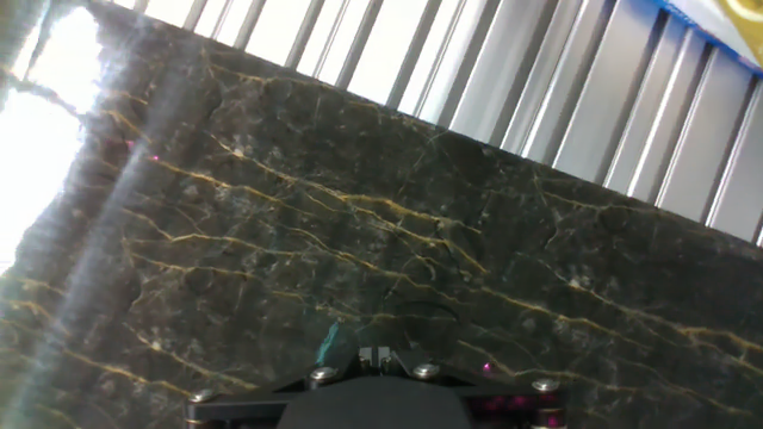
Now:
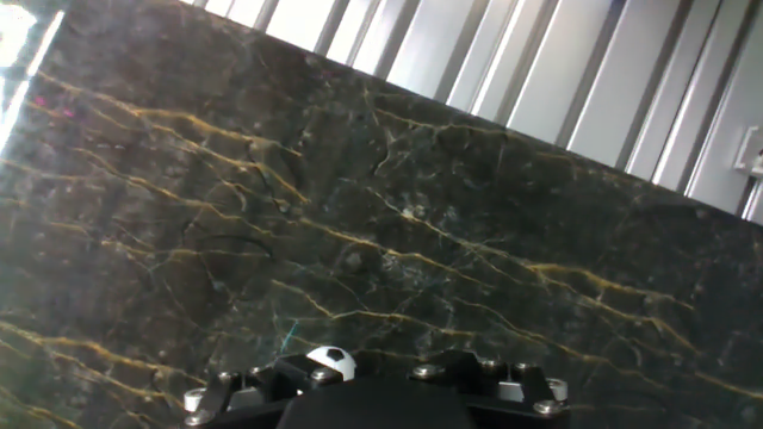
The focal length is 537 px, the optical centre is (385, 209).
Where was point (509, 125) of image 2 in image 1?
[661, 204]
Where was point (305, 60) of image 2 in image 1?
[482, 151]
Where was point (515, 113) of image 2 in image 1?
[664, 195]
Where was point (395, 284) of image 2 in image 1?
[565, 345]
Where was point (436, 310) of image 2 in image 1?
[602, 368]
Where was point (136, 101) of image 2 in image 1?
[342, 189]
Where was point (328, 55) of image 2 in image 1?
[502, 146]
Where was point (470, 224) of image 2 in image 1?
[630, 293]
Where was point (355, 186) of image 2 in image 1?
[528, 259]
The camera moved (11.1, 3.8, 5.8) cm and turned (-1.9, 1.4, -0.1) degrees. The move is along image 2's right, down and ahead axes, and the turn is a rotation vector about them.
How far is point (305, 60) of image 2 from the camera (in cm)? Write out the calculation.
Same point in image 1: (482, 151)
Lens distortion: small
Corrected for the turn = (482, 151) rotated by (1.9, -1.4, 0.1) degrees = (469, 133)
Parallax in x = 469 - 305 = 164 px
Pixels from centre = 469 - 385 = 84 px
Depth = (focal length * move right - pixels from centre * move ahead) / parallax = (537 * 11.1 - 84 * 5.8) / 164 = (5960.7 - 487.2) / 164 = 5473.5 / 164 = 33.4 cm
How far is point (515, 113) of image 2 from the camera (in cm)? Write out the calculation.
Same point in image 1: (664, 195)
Lens distortion: small
Corrected for the turn = (664, 195) rotated by (1.9, -1.4, 0.1) degrees = (648, 178)
Parallax in x = 648 - 515 = 133 px
Pixels from centre = 648 - 385 = 263 px
Depth = (focal length * move right - pixels from centre * move ahead) / parallax = (537 * 11.1 - 263 * 5.8) / 133 = (5960.7 - 1525.4) / 133 = 4435.3 / 133 = 33.3 cm
